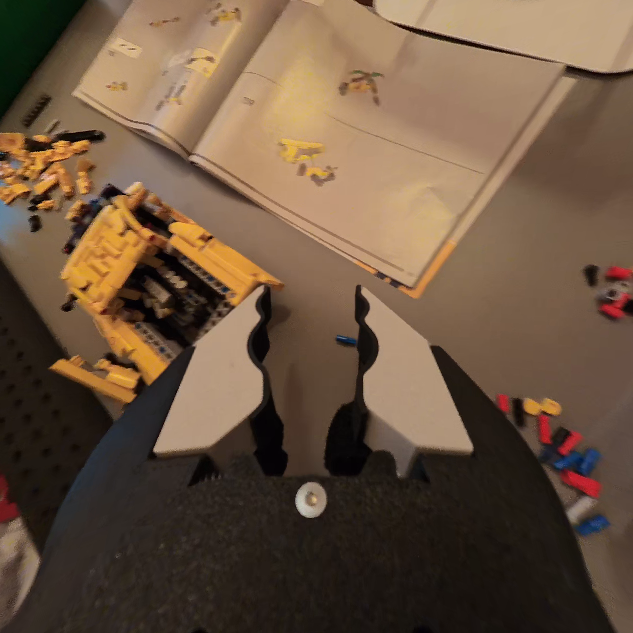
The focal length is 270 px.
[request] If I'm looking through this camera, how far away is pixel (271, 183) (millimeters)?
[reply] 243 mm
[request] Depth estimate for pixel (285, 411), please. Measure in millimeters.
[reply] 208 mm
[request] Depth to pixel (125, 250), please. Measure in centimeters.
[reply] 19.2 cm
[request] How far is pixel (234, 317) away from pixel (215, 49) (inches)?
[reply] 11.8 in
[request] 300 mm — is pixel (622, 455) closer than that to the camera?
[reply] Yes
